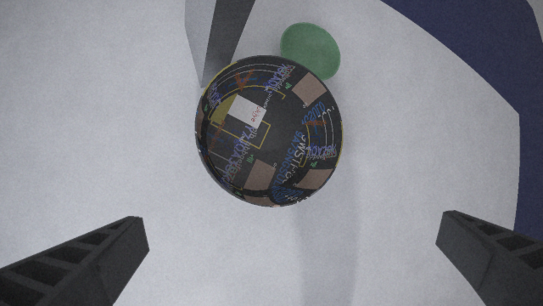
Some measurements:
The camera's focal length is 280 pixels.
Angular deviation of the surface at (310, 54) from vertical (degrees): 90
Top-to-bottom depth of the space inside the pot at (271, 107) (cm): 9
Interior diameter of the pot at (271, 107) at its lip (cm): 19
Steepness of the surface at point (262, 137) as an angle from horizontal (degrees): 0
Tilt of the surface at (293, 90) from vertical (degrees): 16
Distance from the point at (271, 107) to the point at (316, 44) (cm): 15
